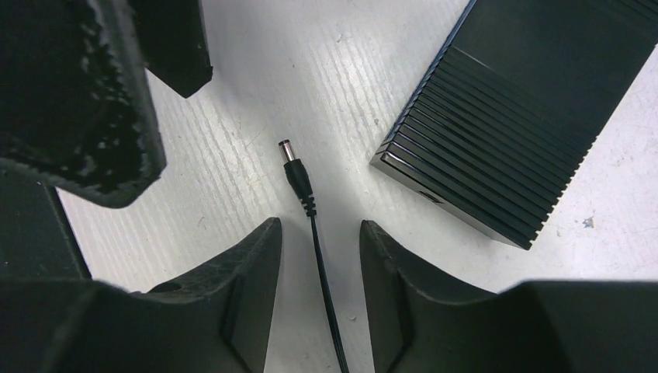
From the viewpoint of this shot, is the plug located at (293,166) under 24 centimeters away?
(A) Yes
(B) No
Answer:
A
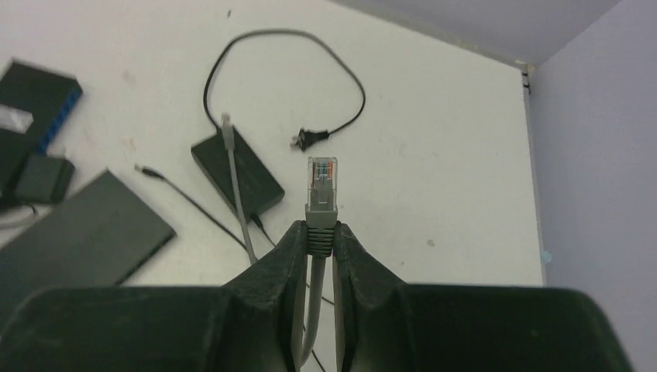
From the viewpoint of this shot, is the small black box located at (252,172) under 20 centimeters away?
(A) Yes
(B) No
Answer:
B
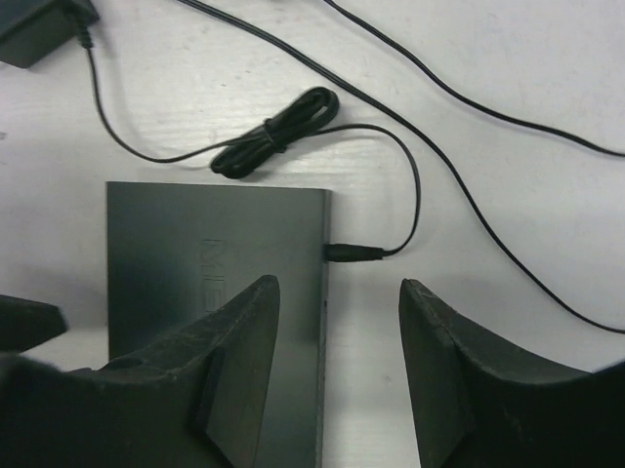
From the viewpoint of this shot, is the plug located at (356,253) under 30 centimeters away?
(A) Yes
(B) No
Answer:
A
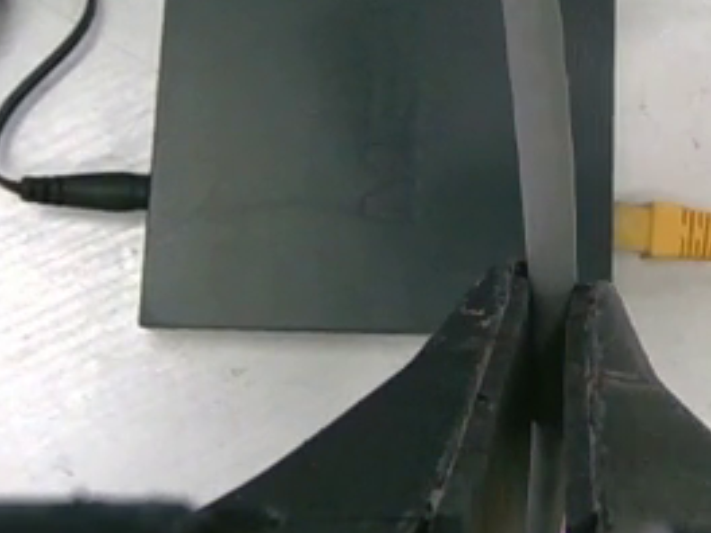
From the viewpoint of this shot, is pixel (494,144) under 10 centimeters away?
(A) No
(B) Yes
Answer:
A
